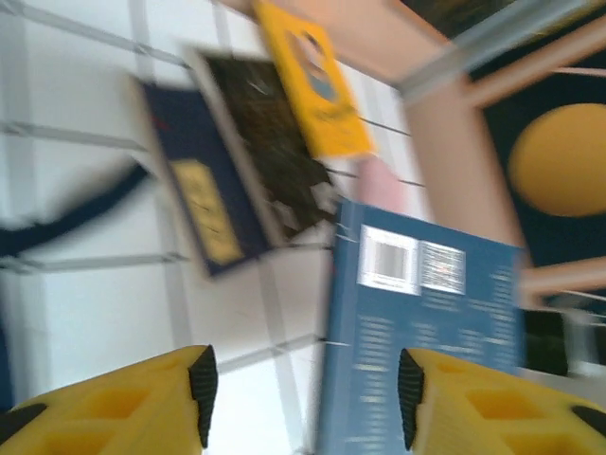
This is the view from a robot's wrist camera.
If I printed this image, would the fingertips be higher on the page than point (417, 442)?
Yes
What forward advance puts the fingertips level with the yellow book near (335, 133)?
43.8 centimeters
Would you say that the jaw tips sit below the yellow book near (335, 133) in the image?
Yes
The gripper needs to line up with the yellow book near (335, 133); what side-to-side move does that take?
Right: 4.2 centimeters
